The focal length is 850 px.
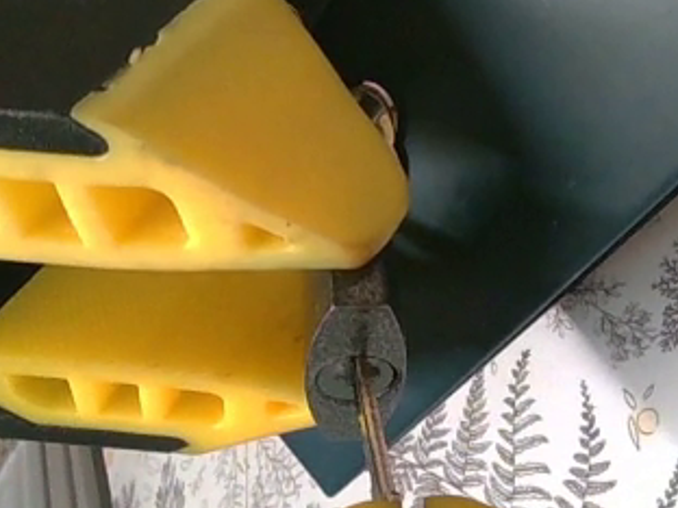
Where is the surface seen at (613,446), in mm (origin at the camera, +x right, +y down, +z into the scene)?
(78, 55, 239)

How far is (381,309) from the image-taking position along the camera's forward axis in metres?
0.104

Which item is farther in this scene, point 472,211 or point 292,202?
point 472,211

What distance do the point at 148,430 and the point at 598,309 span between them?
0.167 m

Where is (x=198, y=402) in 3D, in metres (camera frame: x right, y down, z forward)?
(-0.022, 0.024, 0.138)

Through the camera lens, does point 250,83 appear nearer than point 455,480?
Yes

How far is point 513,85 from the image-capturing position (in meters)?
0.119

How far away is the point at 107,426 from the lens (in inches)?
5.51

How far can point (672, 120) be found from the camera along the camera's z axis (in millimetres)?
106

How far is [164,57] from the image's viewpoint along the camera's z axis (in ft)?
0.321

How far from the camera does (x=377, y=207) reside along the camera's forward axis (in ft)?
0.350

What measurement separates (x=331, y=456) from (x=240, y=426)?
0.053m

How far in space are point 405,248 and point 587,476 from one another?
133mm

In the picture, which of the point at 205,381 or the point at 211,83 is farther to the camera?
the point at 205,381

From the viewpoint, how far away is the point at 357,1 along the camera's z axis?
134 millimetres

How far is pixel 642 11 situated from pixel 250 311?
0.240 ft

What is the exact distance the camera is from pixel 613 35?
4.23 inches
